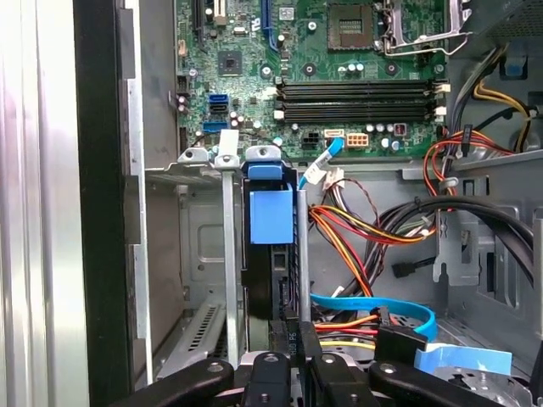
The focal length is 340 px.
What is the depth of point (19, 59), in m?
0.32
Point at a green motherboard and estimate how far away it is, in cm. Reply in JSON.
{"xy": [236, 54], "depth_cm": 30.4}
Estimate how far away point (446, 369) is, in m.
0.21
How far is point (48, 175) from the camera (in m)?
0.32
